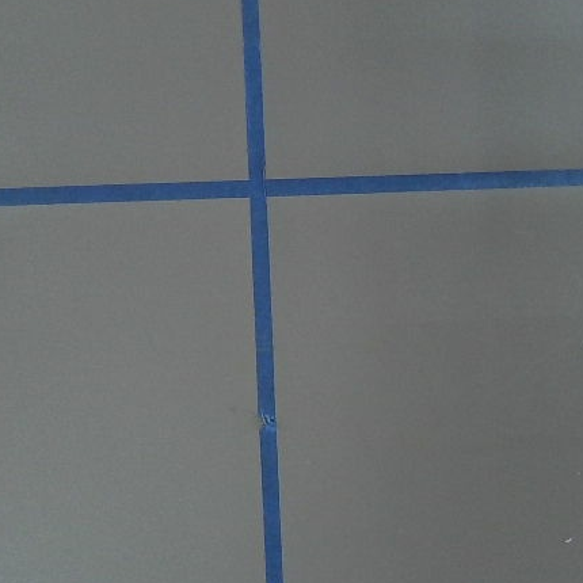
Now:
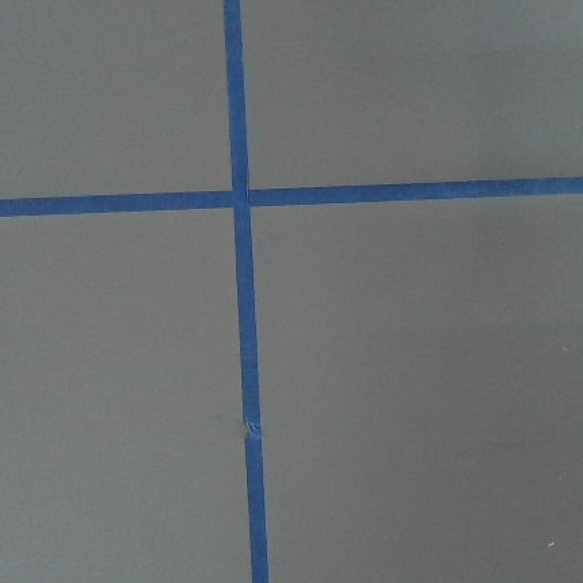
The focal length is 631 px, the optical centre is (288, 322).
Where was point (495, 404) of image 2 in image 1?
[513, 399]
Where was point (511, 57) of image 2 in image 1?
[533, 46]
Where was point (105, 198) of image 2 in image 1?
[120, 187]
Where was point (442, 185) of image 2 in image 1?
[461, 175]
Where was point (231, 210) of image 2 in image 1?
[247, 200]
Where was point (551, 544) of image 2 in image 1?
[568, 540]
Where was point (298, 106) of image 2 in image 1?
[316, 95]
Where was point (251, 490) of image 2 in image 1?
[265, 482]
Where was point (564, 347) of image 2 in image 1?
out of view
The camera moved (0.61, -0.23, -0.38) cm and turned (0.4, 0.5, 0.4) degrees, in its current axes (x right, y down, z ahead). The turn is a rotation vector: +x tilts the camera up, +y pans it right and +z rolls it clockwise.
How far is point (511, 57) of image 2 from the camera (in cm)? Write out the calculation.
Same point in image 1: (533, 46)
Lens distortion: small
Corrected for the turn = (533, 46) rotated by (-0.4, -0.5, -0.4) degrees = (524, 50)
Disparity in x = 524 - 511 = 13 px
Pixels from centre = 524 - 288 = 236 px
Depth = (focal length * move right - pixels from centre * move ahead) / disparity = (631 * 0.61 - 236 * (-0.38)) / 13 = (384.91 - (-89.68)) / 13 = 474.59 / 13 = 36.5 cm
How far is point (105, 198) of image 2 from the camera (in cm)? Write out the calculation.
Same point in image 1: (120, 187)
Lens distortion: small
Corrected for the turn = (120, 187) rotated by (-0.4, -0.5, -0.4) degrees = (113, 192)
Disparity in x = 113 - 105 = 8 px, too small to triangulate
Depth: about 36.2 cm
